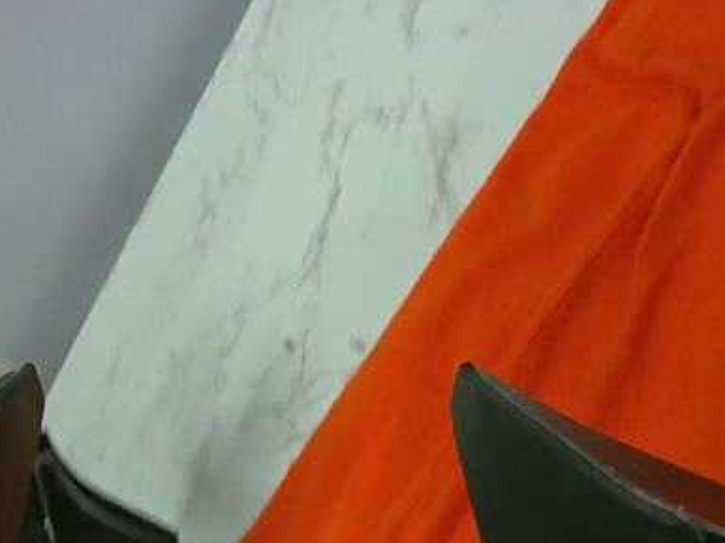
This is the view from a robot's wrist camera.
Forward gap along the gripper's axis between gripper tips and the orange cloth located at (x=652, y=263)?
144mm
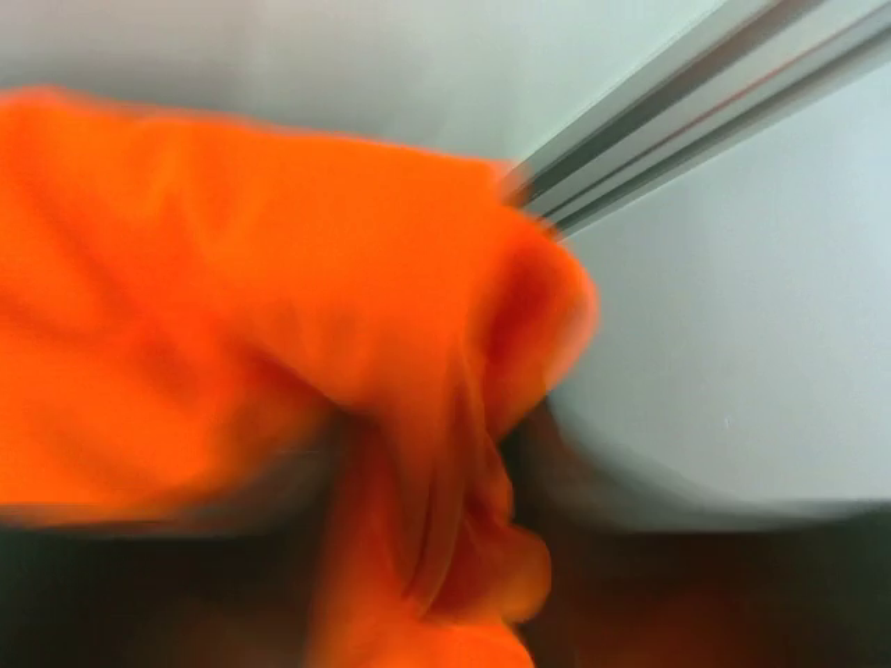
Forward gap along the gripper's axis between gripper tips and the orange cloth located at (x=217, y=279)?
11mm
